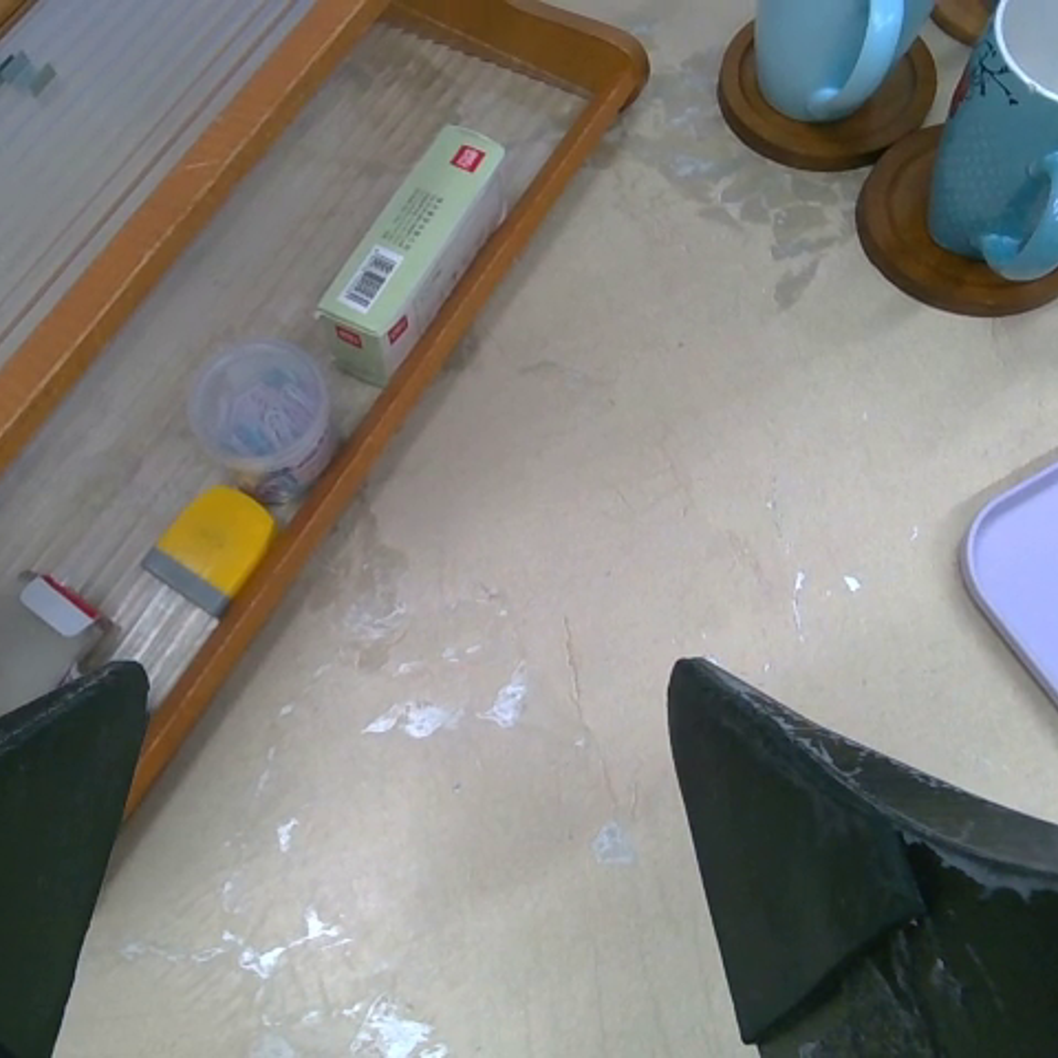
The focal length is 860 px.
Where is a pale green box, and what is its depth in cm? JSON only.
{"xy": [413, 254], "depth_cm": 38.0}
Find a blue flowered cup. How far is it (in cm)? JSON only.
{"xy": [1045, 131], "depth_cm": 31.9}
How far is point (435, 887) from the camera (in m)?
0.34
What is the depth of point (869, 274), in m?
0.42
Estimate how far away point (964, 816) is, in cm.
7.9
